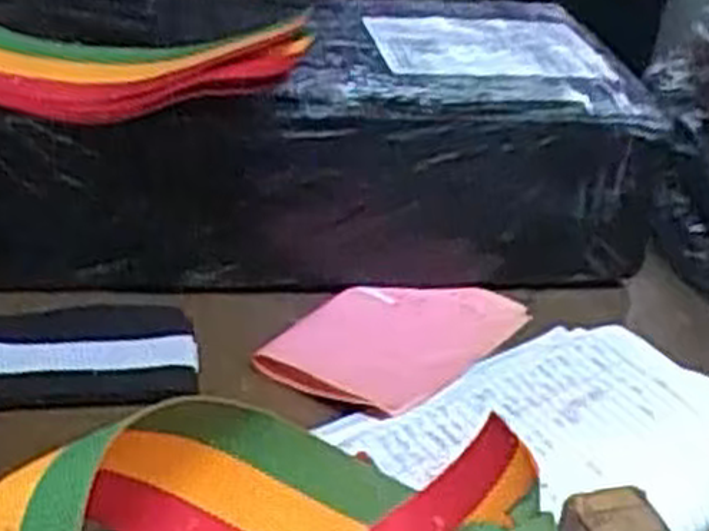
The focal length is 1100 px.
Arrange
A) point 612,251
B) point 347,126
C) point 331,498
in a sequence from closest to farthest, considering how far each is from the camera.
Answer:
point 331,498 < point 347,126 < point 612,251

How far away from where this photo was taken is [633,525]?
1.585 ft

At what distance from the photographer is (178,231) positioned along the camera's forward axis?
2.164 ft

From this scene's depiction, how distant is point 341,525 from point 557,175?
275mm

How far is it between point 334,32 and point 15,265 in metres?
0.260

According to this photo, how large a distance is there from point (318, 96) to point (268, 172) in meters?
0.053

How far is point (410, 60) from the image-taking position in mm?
721

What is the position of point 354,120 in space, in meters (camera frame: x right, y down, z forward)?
(0.000, -0.084, 0.637)

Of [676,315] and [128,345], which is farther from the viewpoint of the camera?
[676,315]

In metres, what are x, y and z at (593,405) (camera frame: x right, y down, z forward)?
(0.124, 0.073, 0.580)

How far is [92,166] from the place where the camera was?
0.628 meters

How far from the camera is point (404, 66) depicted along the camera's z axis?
709 mm

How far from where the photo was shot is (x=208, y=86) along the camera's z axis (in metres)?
0.572

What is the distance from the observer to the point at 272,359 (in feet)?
2.008

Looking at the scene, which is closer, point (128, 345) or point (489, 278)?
point (128, 345)

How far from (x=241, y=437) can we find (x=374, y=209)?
0.695 feet

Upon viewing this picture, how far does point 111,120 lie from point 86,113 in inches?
0.60

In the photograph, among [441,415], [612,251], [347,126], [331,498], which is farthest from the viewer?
[612,251]

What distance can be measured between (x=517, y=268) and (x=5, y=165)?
1.062 feet

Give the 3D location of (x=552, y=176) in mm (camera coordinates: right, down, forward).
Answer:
(119, -54, 671)

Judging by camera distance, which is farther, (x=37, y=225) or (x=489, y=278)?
(x=489, y=278)

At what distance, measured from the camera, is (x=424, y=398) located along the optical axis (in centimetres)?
57.7

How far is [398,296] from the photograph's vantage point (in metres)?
0.696
